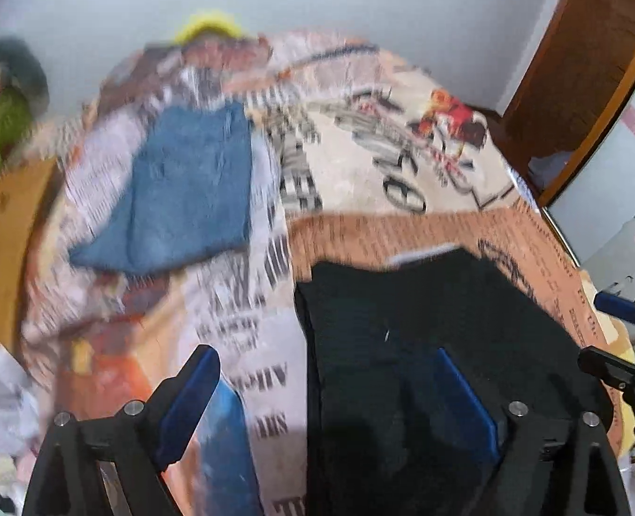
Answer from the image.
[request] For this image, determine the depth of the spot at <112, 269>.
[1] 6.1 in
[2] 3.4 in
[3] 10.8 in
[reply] 3
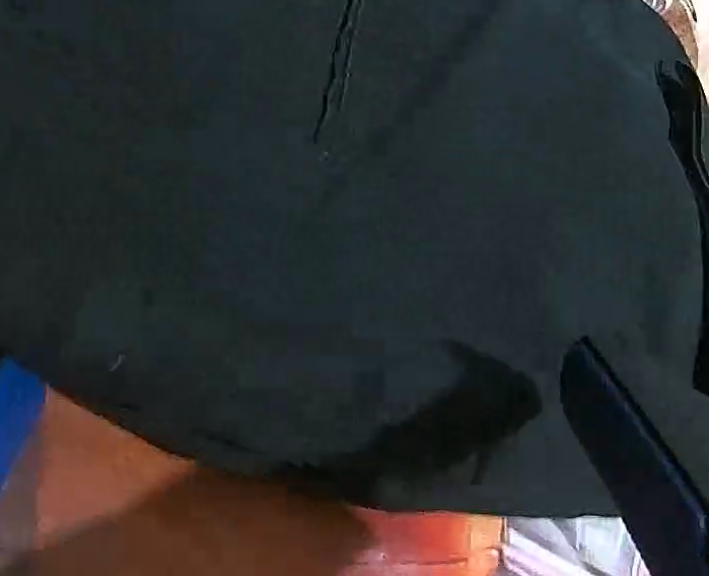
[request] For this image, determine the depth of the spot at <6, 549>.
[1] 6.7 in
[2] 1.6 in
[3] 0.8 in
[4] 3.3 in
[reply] 4
